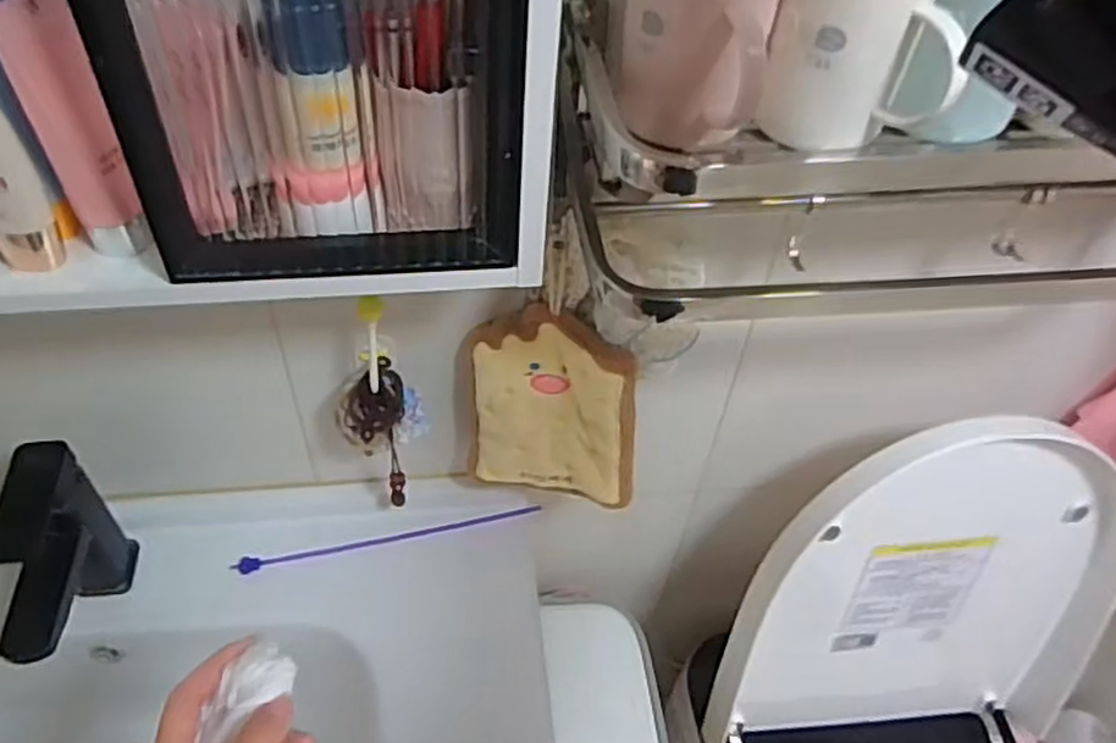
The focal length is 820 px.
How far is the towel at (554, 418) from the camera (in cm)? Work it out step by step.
Opposite edges: (542, 303), (542, 493)
Physical size ≈ 15.8 cm
Size in pixels = 493 − 303 = 190 px
Distance from the camera = focal length × physical size ÷ size in pixels = 820 × 15.8 ÷ 190 = 68.2 cm
